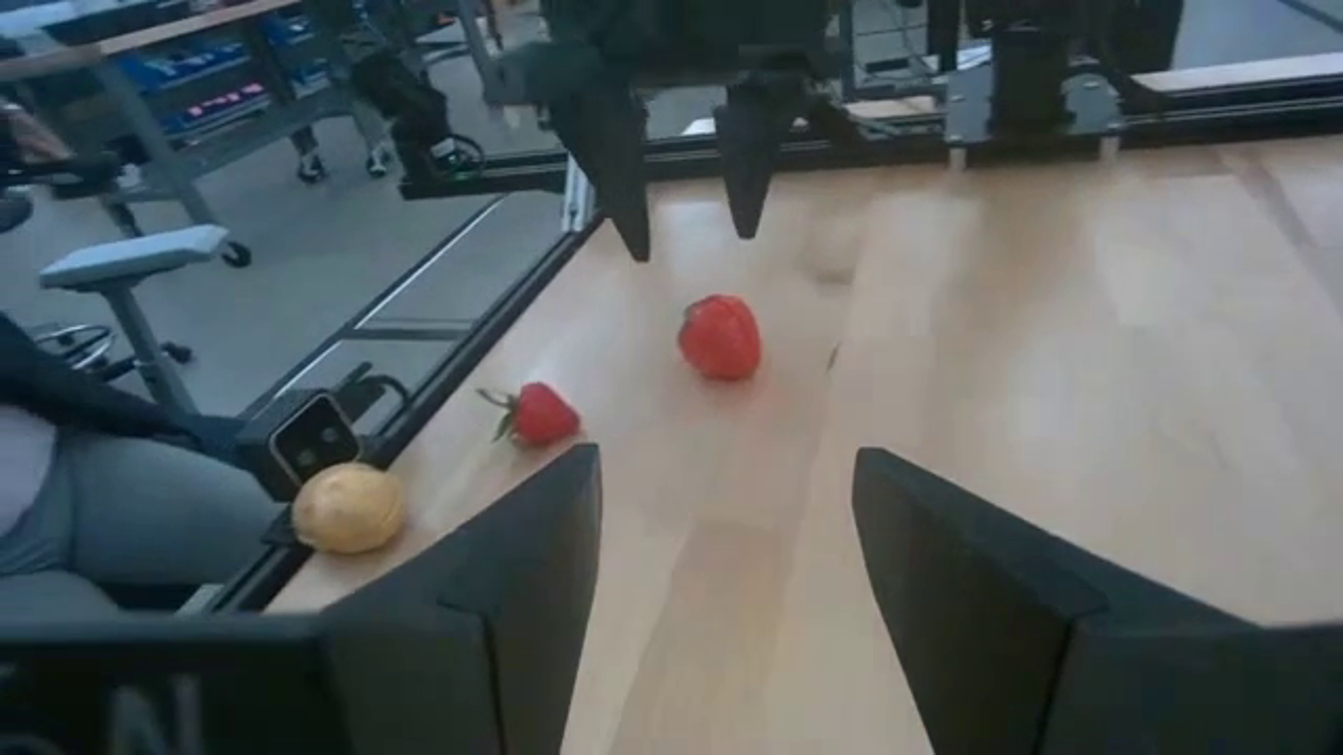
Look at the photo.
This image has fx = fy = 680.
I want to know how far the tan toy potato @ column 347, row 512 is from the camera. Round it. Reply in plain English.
Relative to the camera, the tan toy potato @ column 347, row 512 sits at a depth of 32 cm.
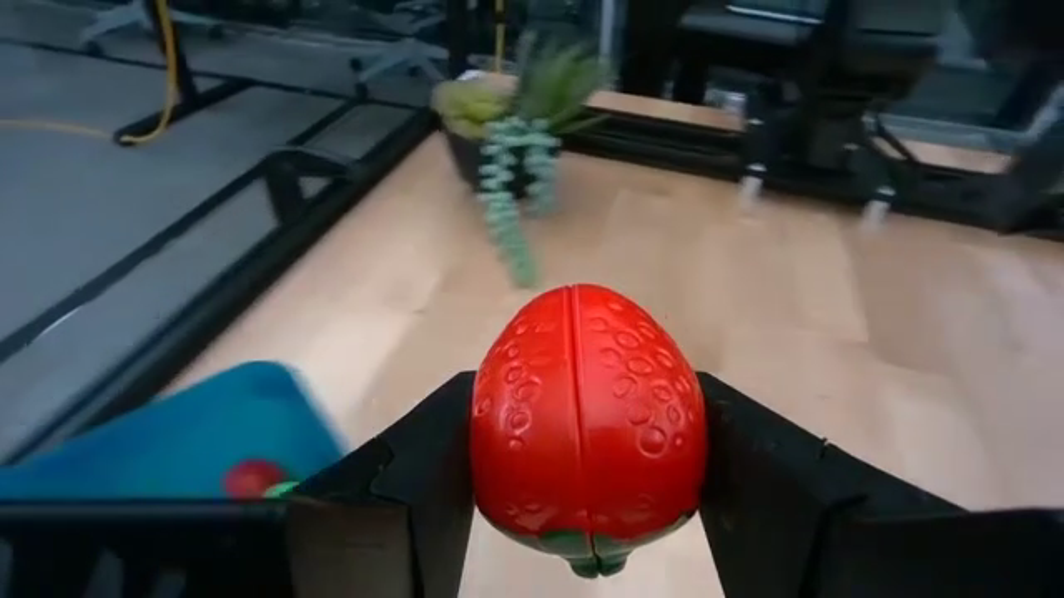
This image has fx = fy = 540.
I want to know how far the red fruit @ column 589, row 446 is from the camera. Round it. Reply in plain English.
Relative to the camera, the red fruit @ column 589, row 446 sits at a depth of 8 cm.
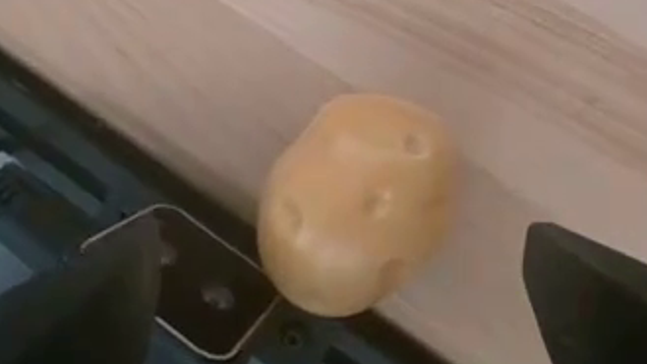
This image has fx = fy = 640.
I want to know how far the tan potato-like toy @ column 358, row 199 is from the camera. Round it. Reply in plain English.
Relative to the camera, the tan potato-like toy @ column 358, row 199 sits at a depth of 15 cm.
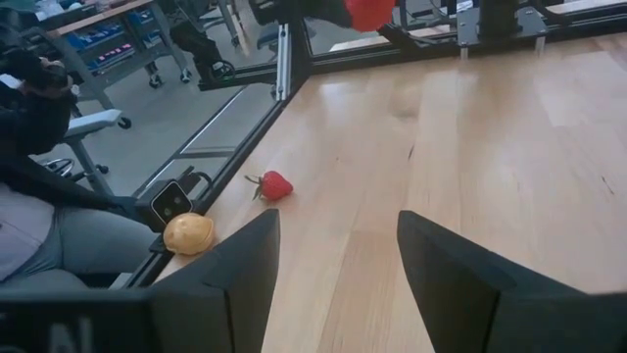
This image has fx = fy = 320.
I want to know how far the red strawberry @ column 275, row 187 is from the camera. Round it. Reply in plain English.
Relative to the camera, the red strawberry @ column 275, row 187 sits at a depth of 36 cm.
